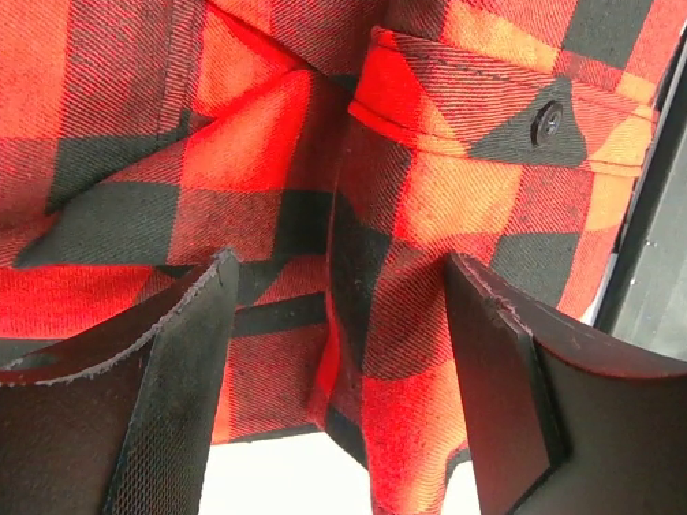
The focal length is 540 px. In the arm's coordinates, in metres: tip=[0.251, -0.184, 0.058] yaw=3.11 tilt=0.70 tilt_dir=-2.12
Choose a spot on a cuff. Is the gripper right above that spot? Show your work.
Cuff: at (507, 124)
Where the gripper would land: (345, 261)
Gap right in the image ≈ 0.038 m
Gap up in the image ≈ 0.038 m
Image right, in the arm's axes = (cos(yaw), sin(yaw)) = (cos(3.11), sin(3.11)) = (-1.000, 0.032)
Image up, in the arm's axes = (-sin(yaw), cos(yaw)) = (-0.032, -1.000)
Move = gap right × image right + gap up × image up = 0.038 × (-1.000, 0.032) + 0.038 × (-0.032, -1.000) = (-0.039, -0.037) m
Target = tip + move = (0.251, -0.184) + (-0.039, -0.037) = (0.212, -0.221) m
Distance to move = √((-0.039)² + (-0.037)²) = 0.054 m
Lined up (within 0.02 m)? 0.054 ≥ 0.02, so no
